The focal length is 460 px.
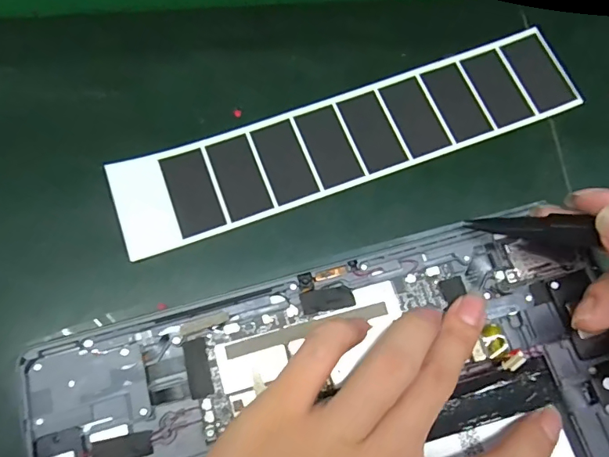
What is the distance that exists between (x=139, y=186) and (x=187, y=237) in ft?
0.13

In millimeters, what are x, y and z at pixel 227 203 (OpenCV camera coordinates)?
(-42, -14, 252)

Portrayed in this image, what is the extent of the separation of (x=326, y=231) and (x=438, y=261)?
6.2 centimetres

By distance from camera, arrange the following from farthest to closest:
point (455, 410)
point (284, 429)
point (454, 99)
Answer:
point (454, 99) > point (455, 410) > point (284, 429)

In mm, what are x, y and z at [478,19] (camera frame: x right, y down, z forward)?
(108, -130, 286)

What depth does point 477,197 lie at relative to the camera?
0.824 ft

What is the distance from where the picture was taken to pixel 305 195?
253 mm

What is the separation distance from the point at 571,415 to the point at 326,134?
0.18m

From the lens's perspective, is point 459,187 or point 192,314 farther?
point 459,187

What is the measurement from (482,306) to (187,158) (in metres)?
0.17

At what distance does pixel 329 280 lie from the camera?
8.32 inches

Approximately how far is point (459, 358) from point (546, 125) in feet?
0.52

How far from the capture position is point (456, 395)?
0.20 meters

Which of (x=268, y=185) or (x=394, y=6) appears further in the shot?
(x=394, y=6)

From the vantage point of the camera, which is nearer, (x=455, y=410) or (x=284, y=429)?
(x=284, y=429)

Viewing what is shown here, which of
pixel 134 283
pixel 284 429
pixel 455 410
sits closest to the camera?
pixel 284 429

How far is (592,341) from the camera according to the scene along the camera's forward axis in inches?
8.04

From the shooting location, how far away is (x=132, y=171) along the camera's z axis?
25.3 centimetres

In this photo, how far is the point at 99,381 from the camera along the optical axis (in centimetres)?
19.8

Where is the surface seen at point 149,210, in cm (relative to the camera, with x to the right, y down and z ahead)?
(-8.4, -1.0, 24.8)

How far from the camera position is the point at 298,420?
0.513 ft

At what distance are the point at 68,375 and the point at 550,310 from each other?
0.21 meters

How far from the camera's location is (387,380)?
6.20 inches
